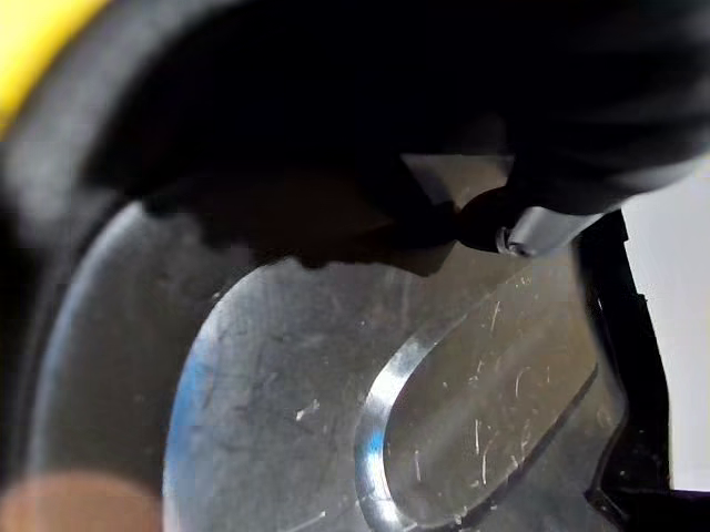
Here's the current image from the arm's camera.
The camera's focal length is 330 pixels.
Q1. Give me the depth of point (97, 339).
A1. 70 mm.

Q2. What's the range from the camera to point (437, 246)?
A2. 133 mm.

Q3. Tell me how far into the scene point (261, 463) sits, measured from the camera.
A3. 88 mm.

Q4. Guess how far point (311, 356) is from the lens.
A4. 109 mm.

Q5. Taking 150 mm as the threshold, is point (122, 311) beyond it from the camera?
A5. No.

Q6. How far is point (175, 500) from where the picture was taken?
A6. 73 mm.

Q7. In this picture, how far from the camera is point (540, 235)?
A7. 92 mm.

